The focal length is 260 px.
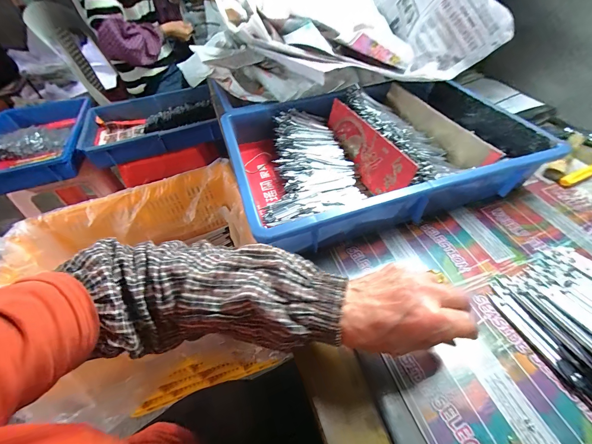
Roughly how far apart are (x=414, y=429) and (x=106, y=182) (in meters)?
1.024

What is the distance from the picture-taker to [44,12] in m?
1.008

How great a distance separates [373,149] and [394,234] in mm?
133

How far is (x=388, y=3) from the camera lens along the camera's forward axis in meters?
0.554

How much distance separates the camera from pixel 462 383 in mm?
253

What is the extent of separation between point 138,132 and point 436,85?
0.907 m

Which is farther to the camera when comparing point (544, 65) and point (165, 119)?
point (165, 119)

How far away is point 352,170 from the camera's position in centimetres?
42.9

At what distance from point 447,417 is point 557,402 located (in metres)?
0.101

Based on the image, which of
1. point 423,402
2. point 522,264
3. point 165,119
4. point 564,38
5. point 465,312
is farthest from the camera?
point 165,119

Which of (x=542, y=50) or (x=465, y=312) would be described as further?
(x=542, y=50)

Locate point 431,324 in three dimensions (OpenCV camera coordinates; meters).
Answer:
(0.097, 0.074, 0.189)

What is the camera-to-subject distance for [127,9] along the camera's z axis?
925 mm

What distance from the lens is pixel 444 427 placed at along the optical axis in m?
0.229

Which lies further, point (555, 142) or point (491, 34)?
point (491, 34)

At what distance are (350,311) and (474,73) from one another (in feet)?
2.289

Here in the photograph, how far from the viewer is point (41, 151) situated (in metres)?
0.877

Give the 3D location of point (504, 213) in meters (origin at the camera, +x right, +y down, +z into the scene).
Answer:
(0.300, -0.012, 0.381)

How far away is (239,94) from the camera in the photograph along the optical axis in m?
0.473

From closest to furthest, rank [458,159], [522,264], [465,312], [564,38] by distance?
[465,312] < [522,264] < [458,159] < [564,38]

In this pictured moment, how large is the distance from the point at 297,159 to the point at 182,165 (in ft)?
1.960

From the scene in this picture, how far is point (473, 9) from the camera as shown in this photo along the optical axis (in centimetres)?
39.7

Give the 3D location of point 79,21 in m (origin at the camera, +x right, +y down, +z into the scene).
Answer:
(-0.917, -0.850, 1.121)
